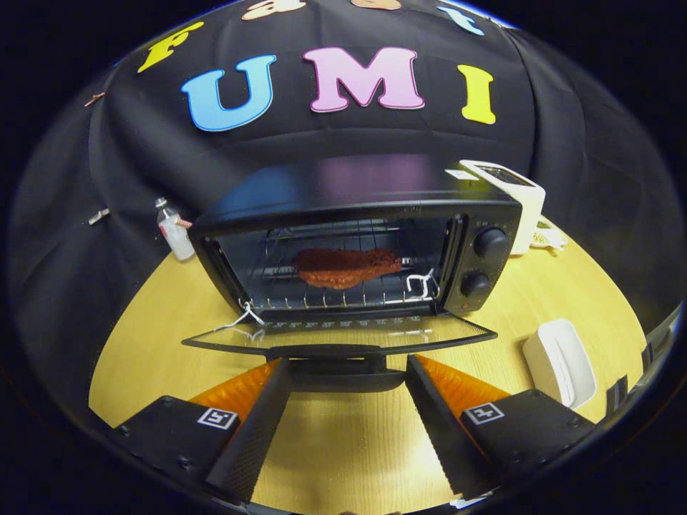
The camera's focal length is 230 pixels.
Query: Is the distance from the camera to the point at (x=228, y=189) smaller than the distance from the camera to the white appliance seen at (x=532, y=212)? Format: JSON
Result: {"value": false}
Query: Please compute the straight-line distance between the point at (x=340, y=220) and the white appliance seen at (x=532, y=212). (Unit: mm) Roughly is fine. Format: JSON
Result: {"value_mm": 365}
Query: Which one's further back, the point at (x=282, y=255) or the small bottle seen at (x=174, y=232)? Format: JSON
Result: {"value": "small bottle seen at (x=174, y=232)"}
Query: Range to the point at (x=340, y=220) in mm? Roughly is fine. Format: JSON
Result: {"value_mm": 187}
